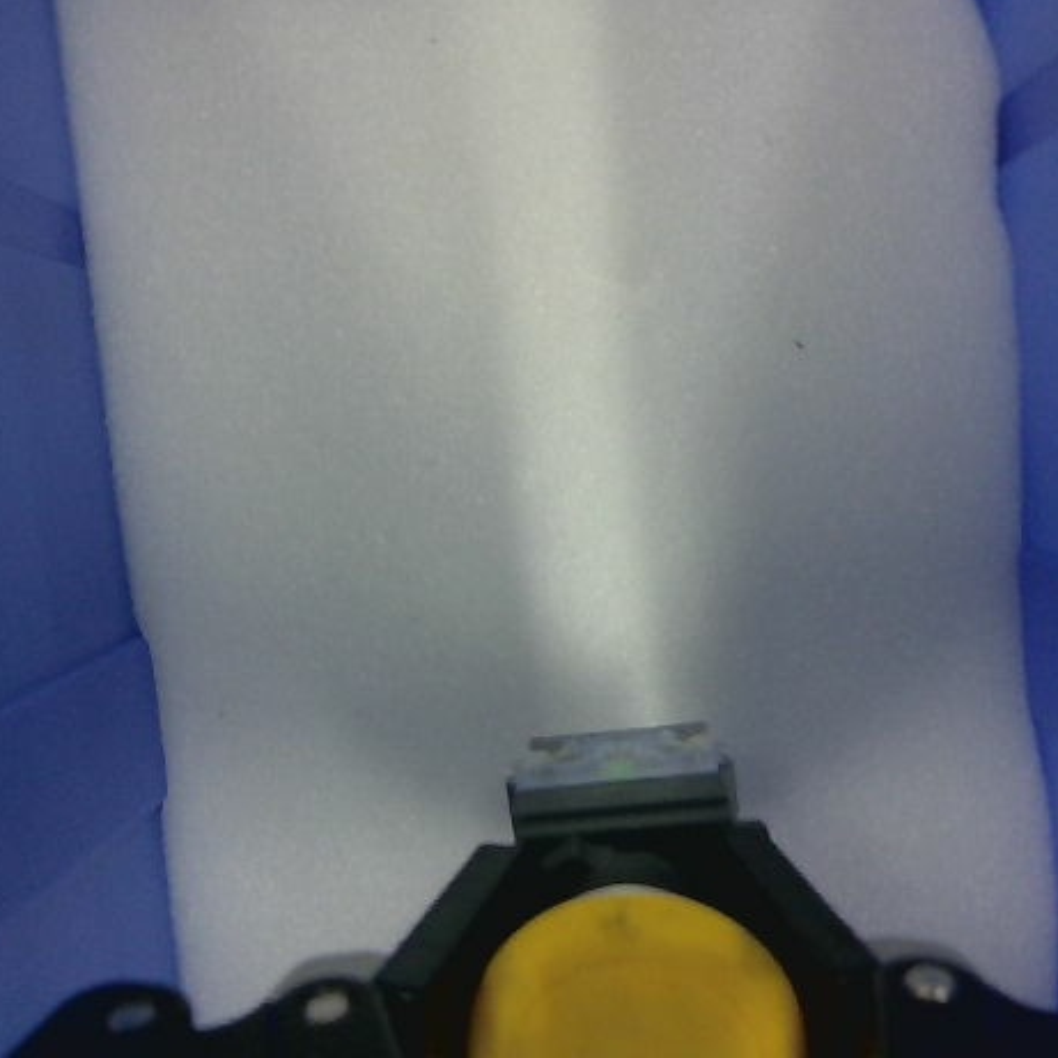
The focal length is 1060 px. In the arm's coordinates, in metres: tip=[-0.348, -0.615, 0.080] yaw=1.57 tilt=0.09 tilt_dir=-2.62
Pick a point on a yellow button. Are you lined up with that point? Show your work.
Yellow button: pixel (613, 976)
Spot straight below the gripper: (620, 899)
Error right in the image: about -0.002 m
Error up in the image: about 0.007 m, ignoring height (the point only appears below the landing spot because of the viewpoint)
Image right, in the arm's axes = (cos(yaw), sin(yaw)) = (cos(1.57), sin(1.57)) = (0.001, 1.000)
Image up, in the arm's axes = (-sin(yaw), cos(yaw)) = (-1.000, 0.001)
Move = error right * image right + error up * image up = -0.002 * (0.001, 1.000) + 0.007 * (-1.000, 0.001) = (-0.007, -0.002) m
Target = tip + move = (-0.348, -0.615) + (-0.007, -0.002) = (-0.355, -0.617) m
Distance to move = sqrt((-0.007)^2 + (-0.002)^2) = 0.007 m
Lined up (within 0.02 m)? 0.007 < 0.02, so yes
